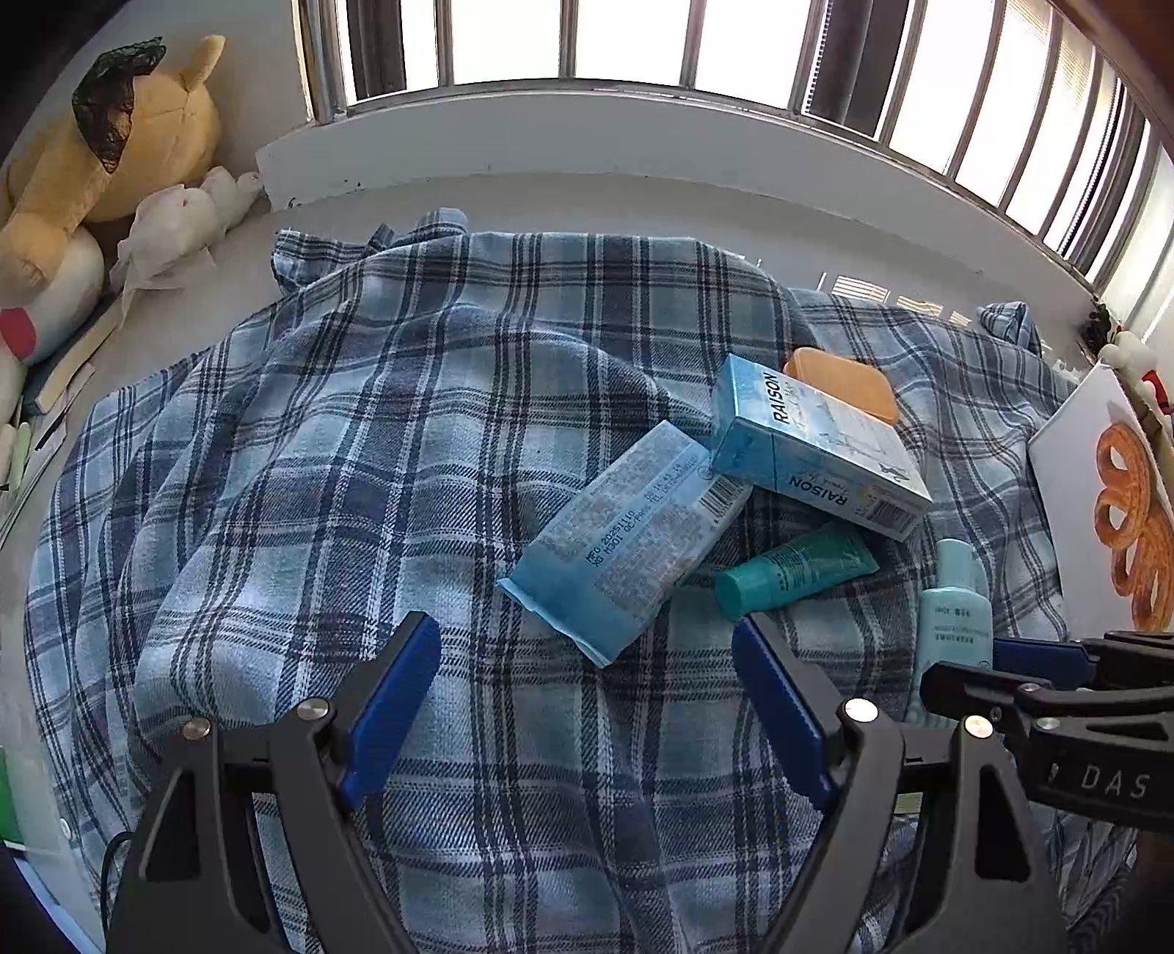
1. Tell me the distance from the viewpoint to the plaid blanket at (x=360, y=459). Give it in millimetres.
157 mm or so.
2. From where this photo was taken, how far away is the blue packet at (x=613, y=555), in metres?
Roughly 0.129 m.
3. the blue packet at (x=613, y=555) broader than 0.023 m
yes
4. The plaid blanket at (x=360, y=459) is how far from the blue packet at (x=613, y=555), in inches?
4.0 in or so.
